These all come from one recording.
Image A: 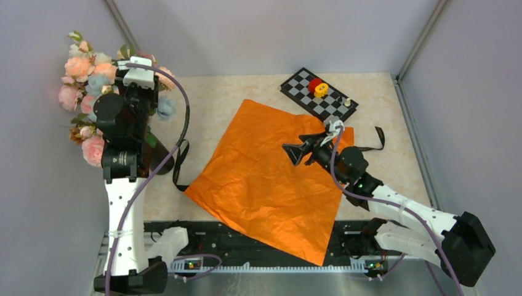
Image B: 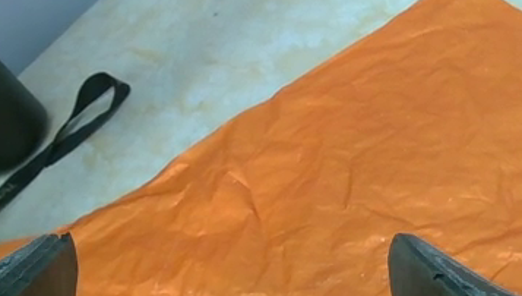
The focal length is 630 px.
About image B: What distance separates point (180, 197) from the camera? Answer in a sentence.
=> The distance from the camera to point (180, 197) is 49.9 cm.
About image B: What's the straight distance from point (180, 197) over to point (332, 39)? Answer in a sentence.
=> The distance separating point (180, 197) and point (332, 39) is roughly 19.4 cm.
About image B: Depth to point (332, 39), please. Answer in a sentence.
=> In camera coordinates, point (332, 39) has a depth of 55.9 cm.
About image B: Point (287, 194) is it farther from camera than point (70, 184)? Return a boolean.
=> False
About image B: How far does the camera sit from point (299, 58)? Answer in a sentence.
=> The distance between the lens and point (299, 58) is 55.8 cm.
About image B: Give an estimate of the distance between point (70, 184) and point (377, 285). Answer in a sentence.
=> In the real scene, point (70, 184) and point (377, 285) are separated by 30.3 cm, point to point.
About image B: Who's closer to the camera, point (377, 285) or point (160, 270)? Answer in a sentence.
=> Measured from the camera, the closer of point (377, 285) and point (160, 270) is point (377, 285).
